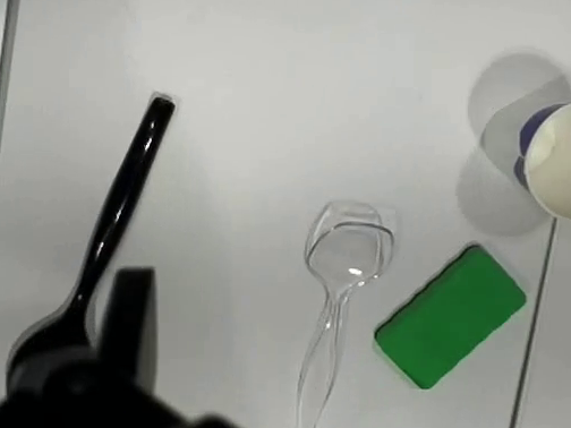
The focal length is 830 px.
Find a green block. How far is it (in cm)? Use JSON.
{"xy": [463, 305], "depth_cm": 60.2}
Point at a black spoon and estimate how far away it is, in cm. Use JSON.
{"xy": [60, 333], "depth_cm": 56.8}
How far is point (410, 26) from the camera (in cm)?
55.5
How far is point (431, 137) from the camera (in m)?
0.575
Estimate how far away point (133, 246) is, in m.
0.574
